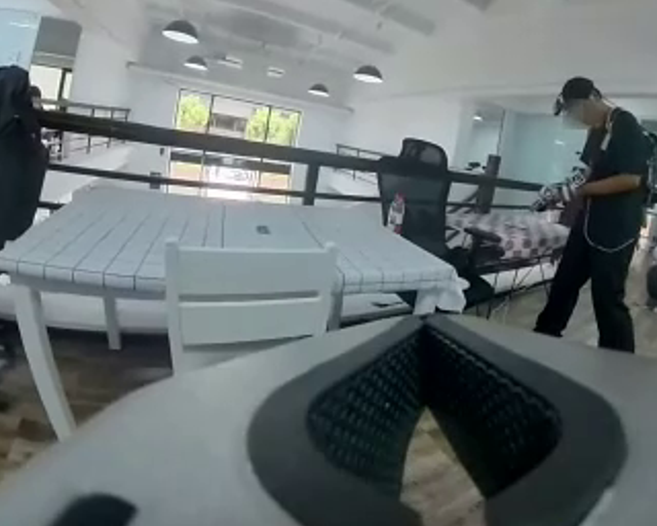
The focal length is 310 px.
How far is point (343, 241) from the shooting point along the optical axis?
110.5cm

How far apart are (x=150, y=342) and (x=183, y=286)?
114.5 centimetres

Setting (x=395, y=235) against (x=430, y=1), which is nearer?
(x=395, y=235)

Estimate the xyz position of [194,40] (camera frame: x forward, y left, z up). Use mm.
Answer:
(3569, 2046, 2851)

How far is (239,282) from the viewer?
2.350 feet

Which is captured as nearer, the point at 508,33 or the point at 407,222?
the point at 407,222

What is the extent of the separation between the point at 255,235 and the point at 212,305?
39.3 centimetres

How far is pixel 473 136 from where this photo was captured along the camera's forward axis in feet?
14.660

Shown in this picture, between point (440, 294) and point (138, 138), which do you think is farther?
point (138, 138)

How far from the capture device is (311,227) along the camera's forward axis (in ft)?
4.005

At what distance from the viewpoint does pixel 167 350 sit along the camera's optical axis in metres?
1.565

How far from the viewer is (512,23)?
2.991 m

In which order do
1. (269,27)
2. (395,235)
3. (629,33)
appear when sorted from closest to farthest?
(395,235) < (629,33) < (269,27)

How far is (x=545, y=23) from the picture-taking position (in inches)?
100.64

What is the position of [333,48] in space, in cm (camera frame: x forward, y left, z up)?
(547.9, 10.7, 436.1)

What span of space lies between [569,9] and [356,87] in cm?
442.5

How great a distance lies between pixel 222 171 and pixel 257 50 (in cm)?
267.0

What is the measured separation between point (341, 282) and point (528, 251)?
1.244 meters

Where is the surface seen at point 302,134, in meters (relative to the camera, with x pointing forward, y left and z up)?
(5.859, 0.589, 2.471)

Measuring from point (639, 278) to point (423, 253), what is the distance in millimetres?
3852

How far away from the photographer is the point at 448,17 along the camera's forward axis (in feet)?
12.613

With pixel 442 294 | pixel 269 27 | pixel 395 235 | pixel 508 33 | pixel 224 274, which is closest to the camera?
pixel 224 274

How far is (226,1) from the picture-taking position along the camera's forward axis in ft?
13.748
